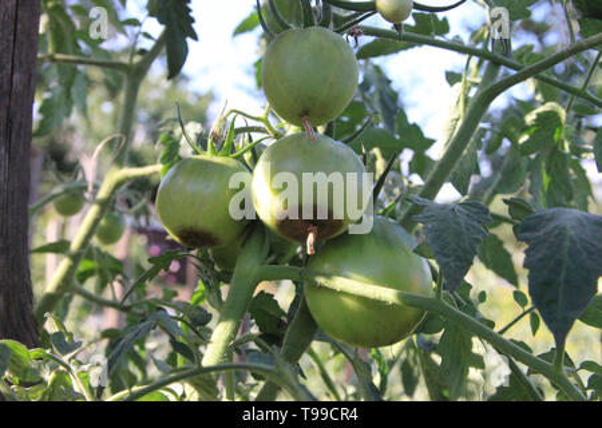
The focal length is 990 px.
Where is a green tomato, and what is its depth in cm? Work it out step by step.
Pixel: (373, 269)
Edge pixels: (341, 340), (397, 225)
Size in the image = √((397 − 341)² + (340 − 225)²) = 128 px
Real size ≈ 6.8 cm
Distance = focal length × real size / size in the image = 990 × 6.8 / 128 = 52.6 cm
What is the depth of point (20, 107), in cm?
63.9
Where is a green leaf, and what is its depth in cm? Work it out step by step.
Pixel: (454, 234)
Edge pixels: (448, 203), (459, 285)
Size in the image = √((459 − 448)² + (285 − 203)²) = 83 px
Real size ≈ 4.1 cm
Distance = focal length × real size / size in the image = 990 × 4.1 / 83 = 48.9 cm
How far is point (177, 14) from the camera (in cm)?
67.3
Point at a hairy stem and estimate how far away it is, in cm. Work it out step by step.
Pixel: (427, 306)
Edge pixels: (261, 266), (585, 397)
Size in the image = √((585 − 261)² + (397 − 266)²) = 349 px
Real size ≈ 17.4 cm
Distance = focal length × real size / size in the image = 990 × 17.4 / 349 = 49.4 cm
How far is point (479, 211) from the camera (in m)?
0.517
